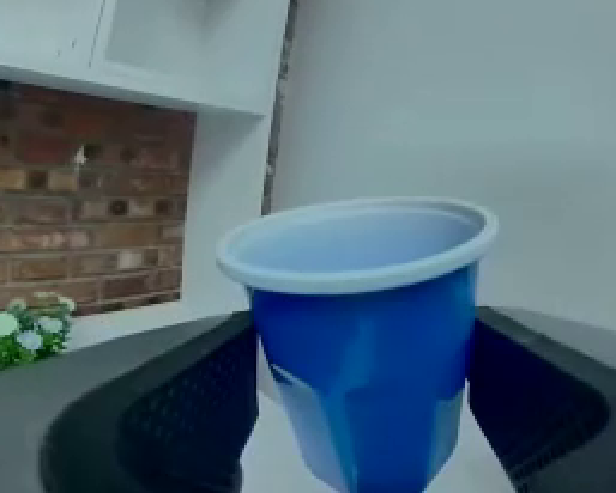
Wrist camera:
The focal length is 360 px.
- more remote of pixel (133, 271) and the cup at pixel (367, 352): pixel (133, 271)
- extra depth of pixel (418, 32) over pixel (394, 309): 62 centimetres
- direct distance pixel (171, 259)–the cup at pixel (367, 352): 90 centimetres
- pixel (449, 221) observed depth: 9 centimetres
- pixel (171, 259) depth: 91 centimetres
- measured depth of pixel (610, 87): 46 centimetres
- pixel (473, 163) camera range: 67 centimetres
